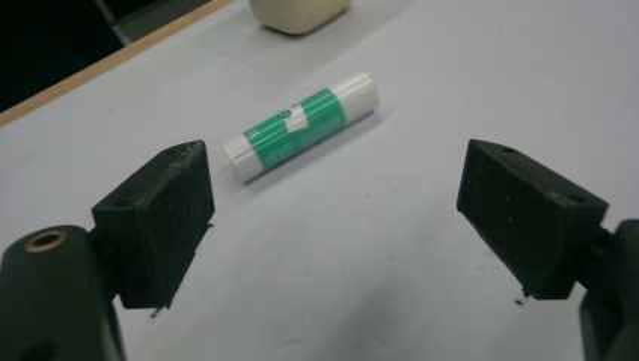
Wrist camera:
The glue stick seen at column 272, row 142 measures 0.022 meters across.
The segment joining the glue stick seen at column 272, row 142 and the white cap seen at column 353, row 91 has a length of 0.057 meters.
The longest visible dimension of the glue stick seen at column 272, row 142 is 0.095 meters.
